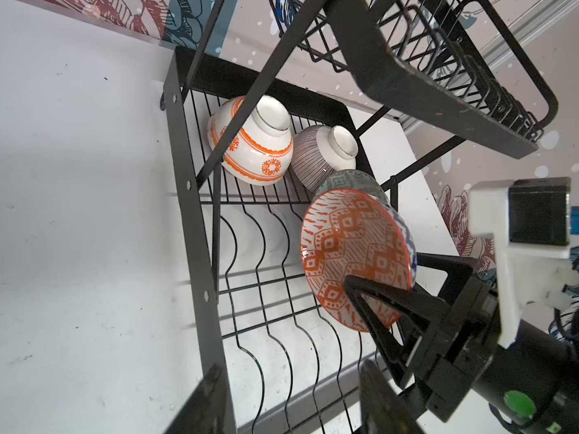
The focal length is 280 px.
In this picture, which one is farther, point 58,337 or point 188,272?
point 188,272

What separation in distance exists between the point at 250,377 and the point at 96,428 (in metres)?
0.12

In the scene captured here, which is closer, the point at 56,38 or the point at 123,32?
the point at 56,38

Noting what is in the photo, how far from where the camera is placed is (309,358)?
1.036 feet

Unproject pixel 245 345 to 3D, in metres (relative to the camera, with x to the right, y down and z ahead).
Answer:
(-0.045, 0.122, 0.282)

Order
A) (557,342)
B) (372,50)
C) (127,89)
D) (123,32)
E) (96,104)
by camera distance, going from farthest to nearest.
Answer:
(123,32) > (127,89) > (96,104) > (557,342) > (372,50)

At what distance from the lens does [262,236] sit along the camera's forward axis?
0.34 metres

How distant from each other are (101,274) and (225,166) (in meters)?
0.16

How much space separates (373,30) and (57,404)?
11.31 inches

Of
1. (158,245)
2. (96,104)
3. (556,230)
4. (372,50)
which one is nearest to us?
(372,50)

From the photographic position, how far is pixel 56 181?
0.25 meters

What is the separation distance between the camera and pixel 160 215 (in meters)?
0.29

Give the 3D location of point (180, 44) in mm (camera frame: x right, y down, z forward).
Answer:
(-167, -249, 423)

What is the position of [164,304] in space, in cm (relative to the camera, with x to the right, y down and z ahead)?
(-11.6, 7.6, 25.6)

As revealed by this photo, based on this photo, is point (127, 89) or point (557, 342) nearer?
point (557, 342)

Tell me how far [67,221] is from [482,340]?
0.32 metres

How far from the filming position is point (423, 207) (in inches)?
24.95

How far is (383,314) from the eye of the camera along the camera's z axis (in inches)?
9.17

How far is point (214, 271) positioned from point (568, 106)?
2.411 ft

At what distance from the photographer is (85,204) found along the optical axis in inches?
9.91

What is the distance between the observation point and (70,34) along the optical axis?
0.31 metres

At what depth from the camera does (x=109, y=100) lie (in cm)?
30.3

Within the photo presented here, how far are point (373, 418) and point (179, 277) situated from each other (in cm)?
23.6
